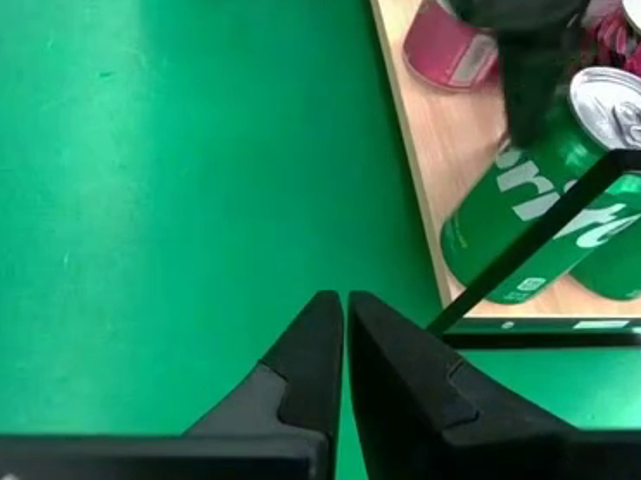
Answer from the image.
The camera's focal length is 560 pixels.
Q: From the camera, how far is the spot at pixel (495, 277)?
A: Roughly 26.9 cm.
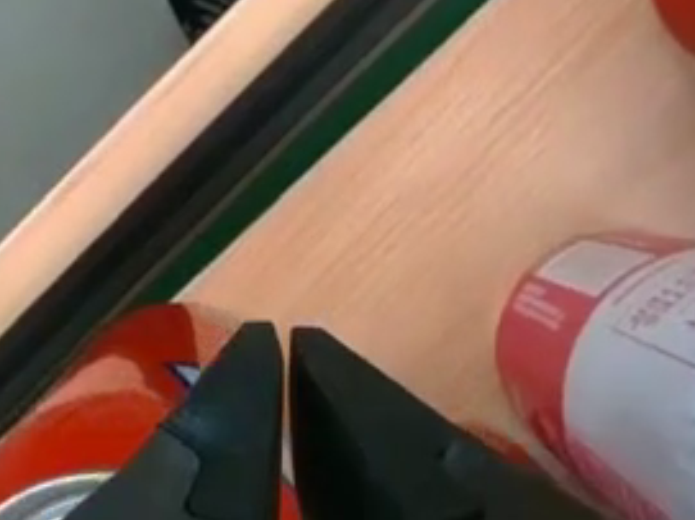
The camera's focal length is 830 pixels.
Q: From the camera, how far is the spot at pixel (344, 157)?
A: Roughly 23.7 cm.
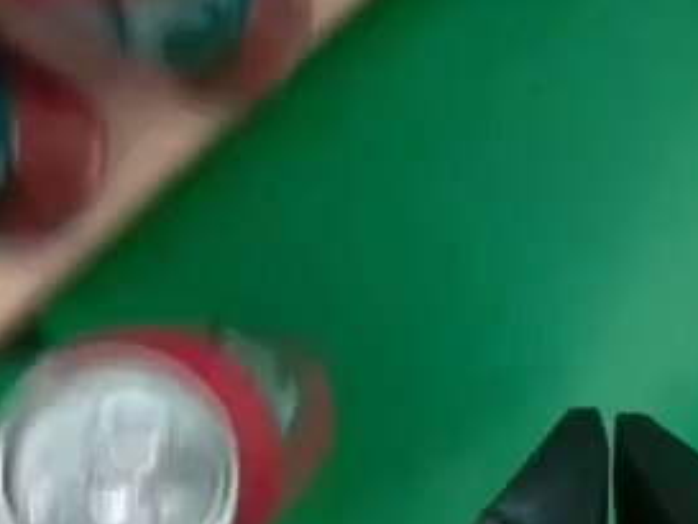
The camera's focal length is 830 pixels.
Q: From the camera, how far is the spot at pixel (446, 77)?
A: Roughly 30.6 cm.
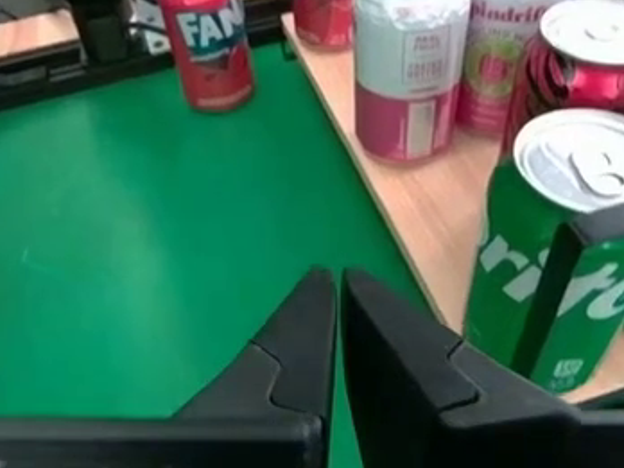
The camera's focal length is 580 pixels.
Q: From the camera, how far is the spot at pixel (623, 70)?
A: Roughly 23.9 cm.
